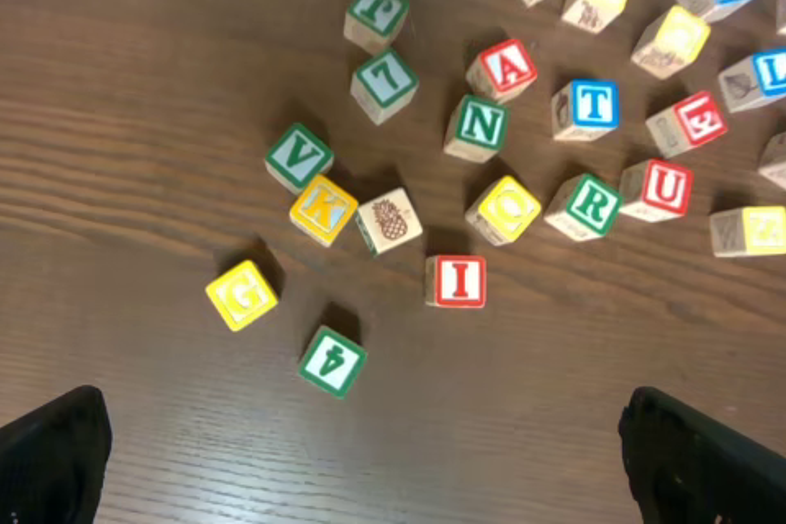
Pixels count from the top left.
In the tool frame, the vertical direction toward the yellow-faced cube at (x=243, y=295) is down.
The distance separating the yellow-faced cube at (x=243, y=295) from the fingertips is 8.4 in.
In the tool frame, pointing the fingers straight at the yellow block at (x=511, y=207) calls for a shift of 3.6 in to the right and 2.2 in down.
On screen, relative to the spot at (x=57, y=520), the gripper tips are higher.
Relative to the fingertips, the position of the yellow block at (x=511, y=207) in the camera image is higher.
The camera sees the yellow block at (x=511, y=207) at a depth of 12.6 in.
